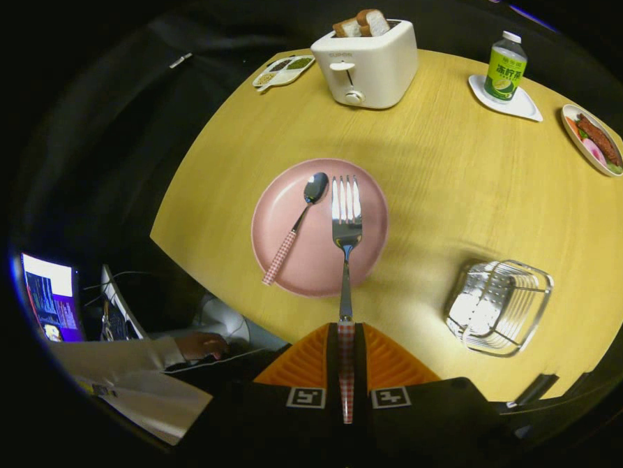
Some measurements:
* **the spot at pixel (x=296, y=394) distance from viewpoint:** 61 mm.
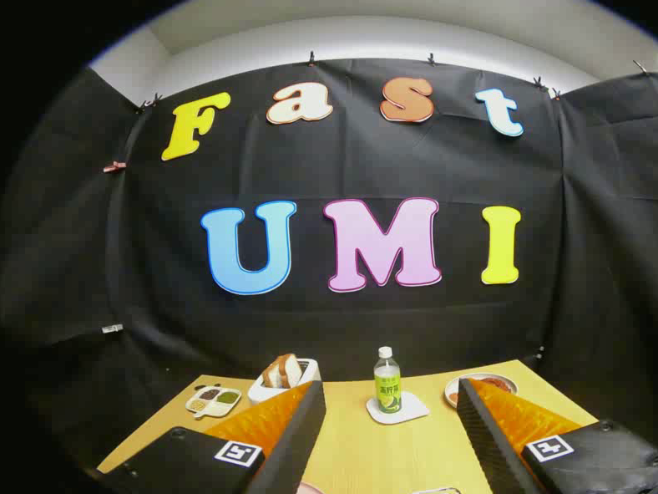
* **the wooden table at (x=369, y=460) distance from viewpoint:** 371 mm.
